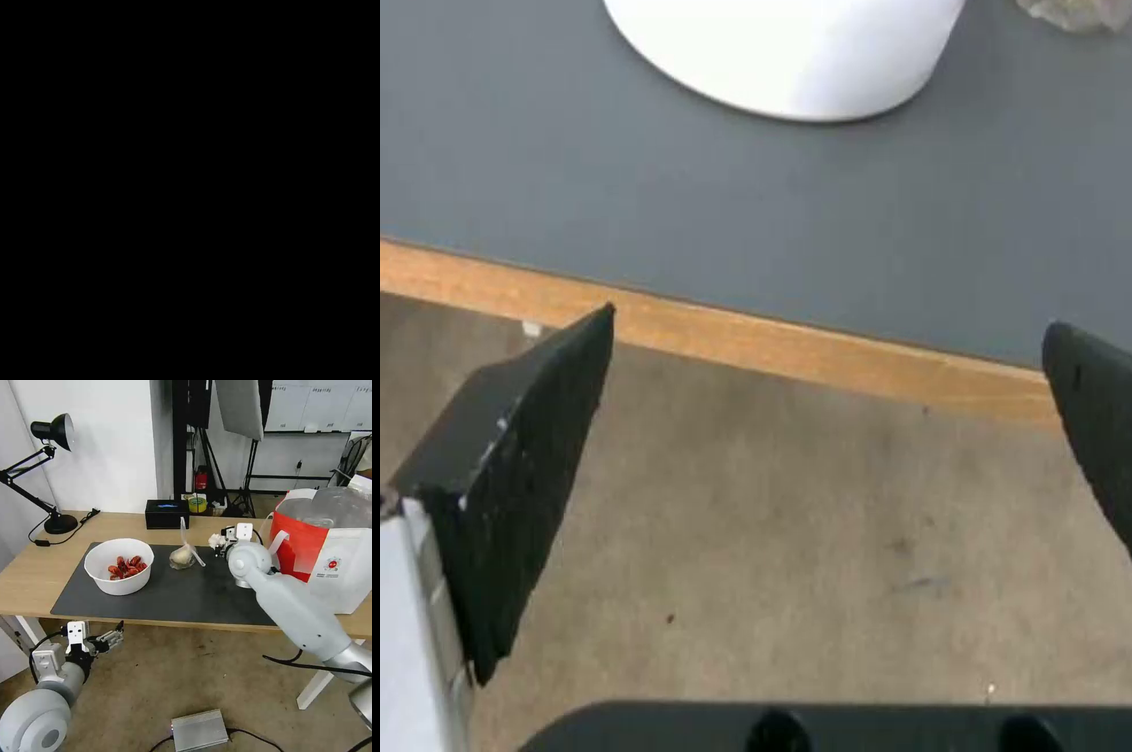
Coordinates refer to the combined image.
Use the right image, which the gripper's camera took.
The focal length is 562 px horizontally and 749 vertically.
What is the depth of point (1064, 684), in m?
0.901
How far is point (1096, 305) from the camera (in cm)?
23.1
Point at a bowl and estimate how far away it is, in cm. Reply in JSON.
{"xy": [796, 20], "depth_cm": 22.3}
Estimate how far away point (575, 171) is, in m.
0.220
